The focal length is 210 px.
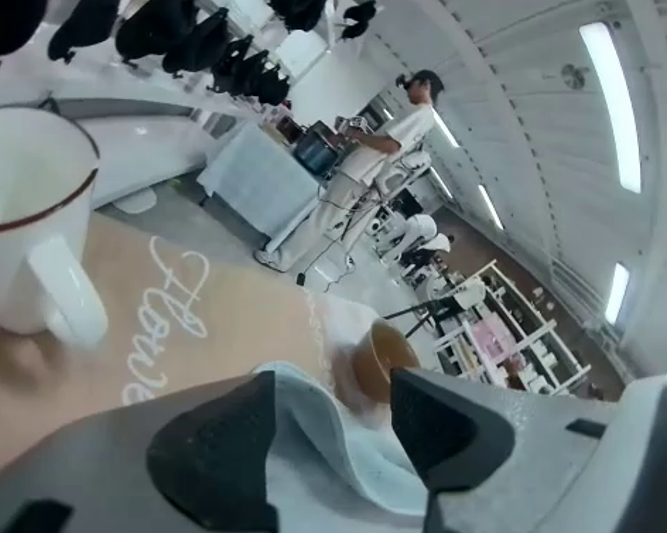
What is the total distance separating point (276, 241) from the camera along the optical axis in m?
1.37

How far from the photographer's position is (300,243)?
1.41 meters

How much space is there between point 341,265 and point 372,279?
0.71 meters

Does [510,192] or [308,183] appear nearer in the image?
[308,183]

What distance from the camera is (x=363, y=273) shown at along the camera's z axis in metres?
2.89

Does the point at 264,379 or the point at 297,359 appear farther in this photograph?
the point at 297,359

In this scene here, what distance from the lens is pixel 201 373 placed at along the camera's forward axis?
125mm

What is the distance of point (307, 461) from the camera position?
131mm

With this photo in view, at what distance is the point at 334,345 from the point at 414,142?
3.930 ft

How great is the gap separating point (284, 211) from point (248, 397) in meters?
1.33

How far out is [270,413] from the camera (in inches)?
3.25

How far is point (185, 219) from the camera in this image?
111.0 cm

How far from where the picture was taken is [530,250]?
11.983 ft

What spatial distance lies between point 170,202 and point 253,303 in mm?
1324

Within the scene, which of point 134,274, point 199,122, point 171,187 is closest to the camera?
point 134,274

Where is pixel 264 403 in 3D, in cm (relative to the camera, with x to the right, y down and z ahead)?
(-2.9, 5.7, 7.8)

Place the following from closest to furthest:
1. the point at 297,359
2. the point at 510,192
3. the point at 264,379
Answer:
the point at 264,379 < the point at 297,359 < the point at 510,192

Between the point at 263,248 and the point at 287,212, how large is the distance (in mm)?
315

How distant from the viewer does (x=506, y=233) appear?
4.20 m

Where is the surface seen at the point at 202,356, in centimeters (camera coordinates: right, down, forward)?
(-9.5, 6.6, 13.4)

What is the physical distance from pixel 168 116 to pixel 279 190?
1.34m

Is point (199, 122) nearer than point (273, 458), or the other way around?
point (273, 458)

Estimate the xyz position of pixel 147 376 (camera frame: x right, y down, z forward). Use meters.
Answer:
(-0.114, 0.068, 0.097)
